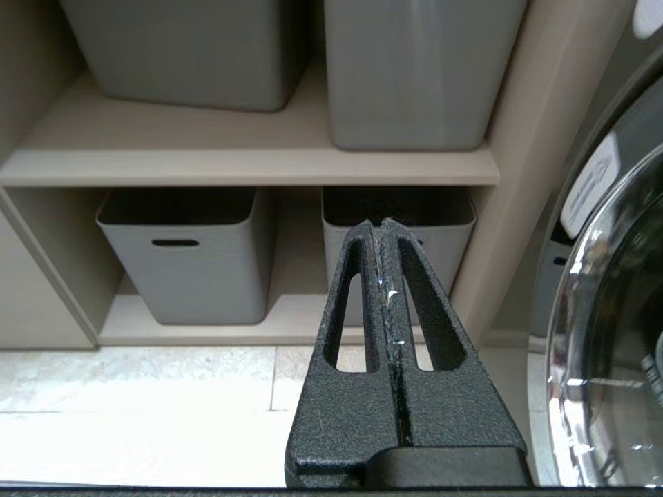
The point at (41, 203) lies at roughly 732 millimetres from the camera.
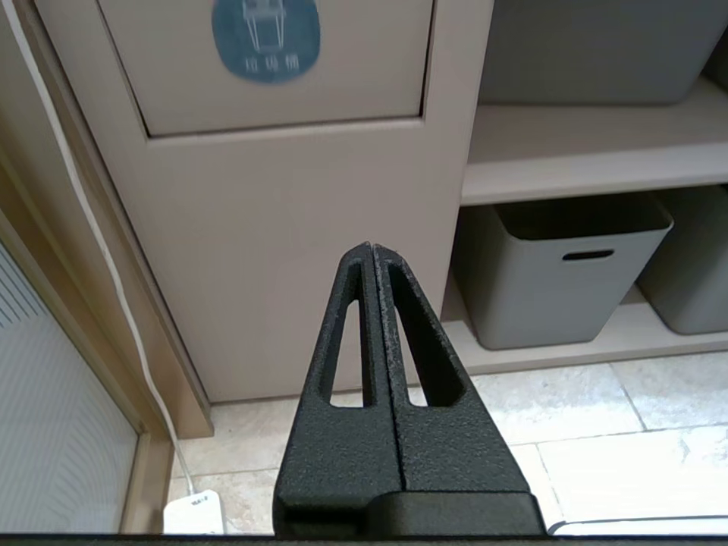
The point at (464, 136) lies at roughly 571 millimetres from the camera.
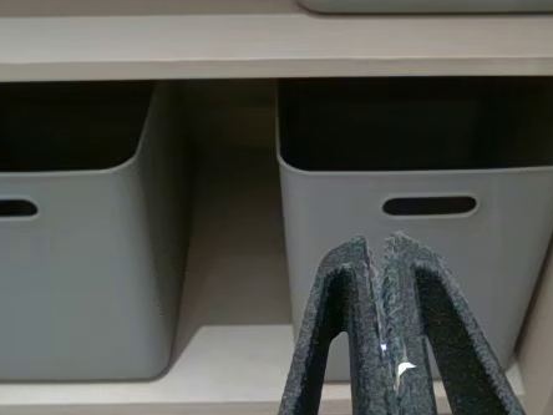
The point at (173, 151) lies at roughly 861 millimetres from the camera.
